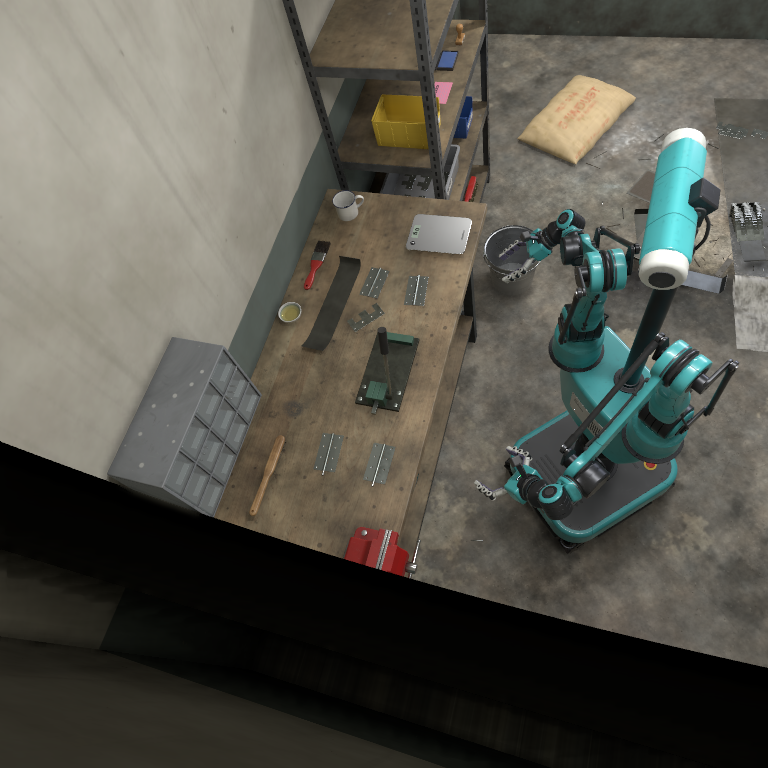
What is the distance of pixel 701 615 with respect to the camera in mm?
2393

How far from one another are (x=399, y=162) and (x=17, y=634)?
1.98 meters

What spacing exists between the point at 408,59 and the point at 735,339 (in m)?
1.96

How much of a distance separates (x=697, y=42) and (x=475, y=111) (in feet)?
5.83

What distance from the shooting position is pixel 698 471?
263.9 cm

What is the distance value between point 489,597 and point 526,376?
1.04 metres

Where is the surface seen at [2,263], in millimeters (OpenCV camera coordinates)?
(-706, -223, 1149)

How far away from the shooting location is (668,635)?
2381mm

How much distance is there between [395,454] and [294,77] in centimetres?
130.5

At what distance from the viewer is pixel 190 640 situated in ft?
6.77

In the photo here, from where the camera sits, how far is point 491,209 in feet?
11.38

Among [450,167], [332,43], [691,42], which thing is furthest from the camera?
[691,42]

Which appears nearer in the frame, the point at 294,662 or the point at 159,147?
the point at 159,147

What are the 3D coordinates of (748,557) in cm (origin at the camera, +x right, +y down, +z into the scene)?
(144.4, 68.7, 245.8)

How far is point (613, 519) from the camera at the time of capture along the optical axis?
238.1cm

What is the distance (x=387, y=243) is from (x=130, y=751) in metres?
1.90

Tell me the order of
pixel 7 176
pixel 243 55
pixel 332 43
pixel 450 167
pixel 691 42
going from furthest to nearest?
pixel 691 42, pixel 450 167, pixel 332 43, pixel 243 55, pixel 7 176

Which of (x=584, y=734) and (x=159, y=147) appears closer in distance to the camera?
(x=159, y=147)

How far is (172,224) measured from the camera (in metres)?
1.60

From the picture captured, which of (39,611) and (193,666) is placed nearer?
(39,611)

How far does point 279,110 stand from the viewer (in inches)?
79.89

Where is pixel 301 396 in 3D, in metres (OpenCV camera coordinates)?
(-0.277, 0.042, 2.085)

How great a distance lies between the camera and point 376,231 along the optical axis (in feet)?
7.74
